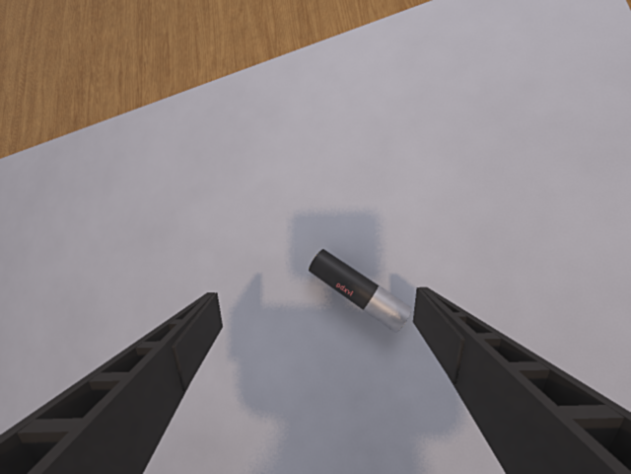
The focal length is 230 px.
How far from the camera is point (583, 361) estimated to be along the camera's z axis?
12.1cm

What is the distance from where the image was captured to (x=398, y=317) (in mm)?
129

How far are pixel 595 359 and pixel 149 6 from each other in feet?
7.12

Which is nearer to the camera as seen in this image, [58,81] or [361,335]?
[361,335]

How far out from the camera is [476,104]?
15.3cm

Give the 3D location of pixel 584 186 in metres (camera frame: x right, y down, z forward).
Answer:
(0.156, -0.029, 0.132)

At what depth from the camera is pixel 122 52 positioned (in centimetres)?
132.8

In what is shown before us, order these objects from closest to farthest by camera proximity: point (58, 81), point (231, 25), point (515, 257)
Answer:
point (515, 257)
point (231, 25)
point (58, 81)

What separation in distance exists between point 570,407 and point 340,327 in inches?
4.62

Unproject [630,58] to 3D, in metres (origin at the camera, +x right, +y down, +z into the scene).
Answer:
(0.188, -0.106, 0.136)

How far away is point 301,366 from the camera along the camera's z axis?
0.16 metres

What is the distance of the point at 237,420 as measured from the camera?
6.33 inches

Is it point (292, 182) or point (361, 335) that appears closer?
point (361, 335)

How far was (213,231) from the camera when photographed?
7.41 inches

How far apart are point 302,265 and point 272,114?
5.07 inches

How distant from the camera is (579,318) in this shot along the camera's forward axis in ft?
0.41
